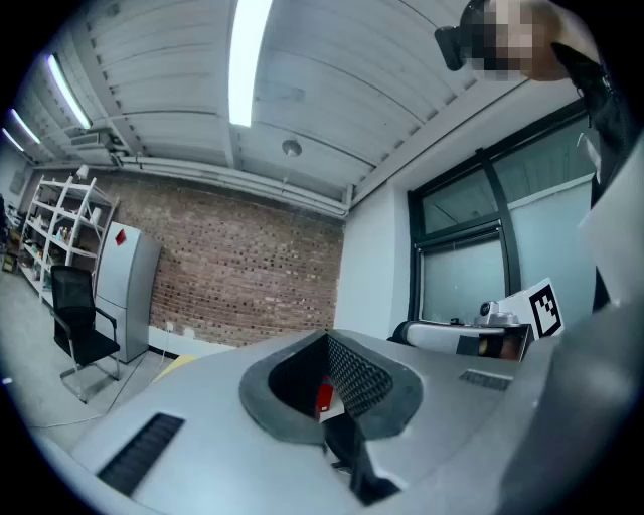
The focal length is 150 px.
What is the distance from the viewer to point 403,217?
1.542 m

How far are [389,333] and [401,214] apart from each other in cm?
123.2

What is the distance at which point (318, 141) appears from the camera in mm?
1496

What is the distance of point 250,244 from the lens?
1962mm

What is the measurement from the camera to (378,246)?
164.8 centimetres

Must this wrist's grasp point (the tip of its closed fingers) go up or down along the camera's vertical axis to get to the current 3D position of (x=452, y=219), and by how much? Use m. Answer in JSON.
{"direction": "up", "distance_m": 0.423}

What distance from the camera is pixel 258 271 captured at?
6.404 feet

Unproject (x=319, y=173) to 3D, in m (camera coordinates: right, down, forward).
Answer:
(-0.070, -1.181, 2.023)

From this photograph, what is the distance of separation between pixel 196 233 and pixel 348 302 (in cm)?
227.7

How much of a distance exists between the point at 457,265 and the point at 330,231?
1812mm

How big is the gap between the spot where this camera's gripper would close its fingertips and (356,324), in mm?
1806

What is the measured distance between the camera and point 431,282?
4.300 feet

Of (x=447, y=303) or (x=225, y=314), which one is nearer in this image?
(x=447, y=303)

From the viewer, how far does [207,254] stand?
1.723 metres

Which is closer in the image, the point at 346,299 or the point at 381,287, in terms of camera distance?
the point at 381,287

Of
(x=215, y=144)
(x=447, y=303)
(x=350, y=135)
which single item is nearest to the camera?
(x=447, y=303)

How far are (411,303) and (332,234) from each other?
1.565m

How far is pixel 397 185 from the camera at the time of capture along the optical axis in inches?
63.56

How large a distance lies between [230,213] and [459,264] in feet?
8.944

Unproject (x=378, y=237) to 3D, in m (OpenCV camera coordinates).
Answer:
(0.625, -0.204, 1.681)

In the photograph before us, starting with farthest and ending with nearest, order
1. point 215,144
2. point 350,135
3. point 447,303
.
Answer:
point 215,144 → point 350,135 → point 447,303

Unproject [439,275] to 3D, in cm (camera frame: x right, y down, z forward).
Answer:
(109.6, 18.7, 124.5)

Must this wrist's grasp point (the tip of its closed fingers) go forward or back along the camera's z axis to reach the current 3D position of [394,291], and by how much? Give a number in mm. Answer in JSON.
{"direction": "forward", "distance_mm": 1213}

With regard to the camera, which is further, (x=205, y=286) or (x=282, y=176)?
(x=282, y=176)

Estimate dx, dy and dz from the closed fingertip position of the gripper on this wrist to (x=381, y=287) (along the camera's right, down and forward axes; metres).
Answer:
(0.575, 0.267, 1.358)

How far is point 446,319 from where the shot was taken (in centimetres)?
106.5

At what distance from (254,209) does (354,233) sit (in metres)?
1.531
